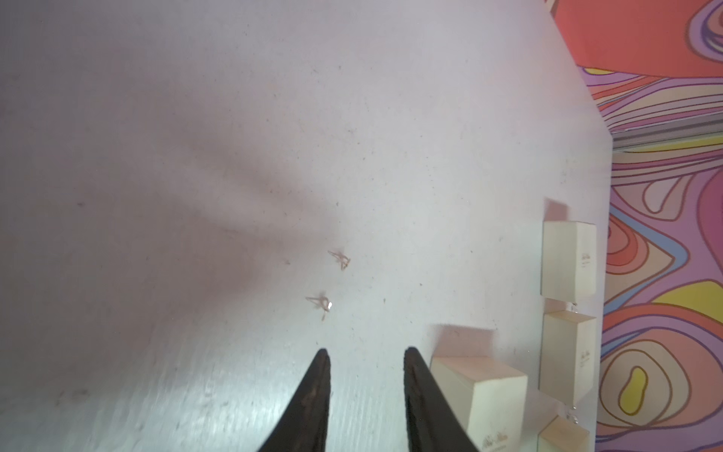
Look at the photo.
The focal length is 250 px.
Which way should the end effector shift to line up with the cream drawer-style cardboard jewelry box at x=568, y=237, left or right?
Measured against the claw, the cream drawer-style cardboard jewelry box at x=568, y=237 lies right.
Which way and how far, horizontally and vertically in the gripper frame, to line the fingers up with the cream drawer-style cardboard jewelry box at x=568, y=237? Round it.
Aligning the claw with the cream drawer-style cardboard jewelry box at x=568, y=237 in the gripper frame takes 0.25 metres right and 0.06 metres down.
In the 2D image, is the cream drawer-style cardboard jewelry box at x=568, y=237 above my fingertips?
Yes.
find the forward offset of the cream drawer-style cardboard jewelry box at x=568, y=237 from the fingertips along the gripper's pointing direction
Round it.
Moving straight along its axis, the tool tip reaches the level of the cream drawer-style cardboard jewelry box at x=568, y=237 after 0.20 metres.
